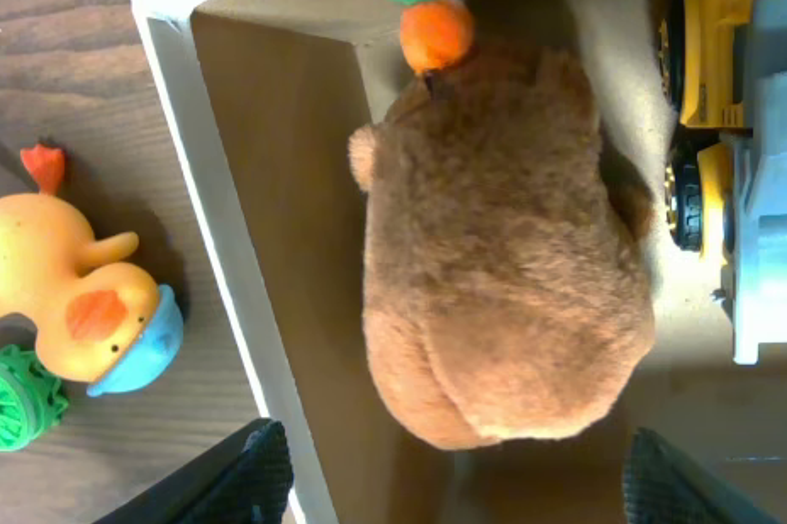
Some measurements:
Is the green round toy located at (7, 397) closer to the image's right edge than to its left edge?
No.

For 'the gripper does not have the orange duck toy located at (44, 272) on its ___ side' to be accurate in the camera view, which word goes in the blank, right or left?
Right.

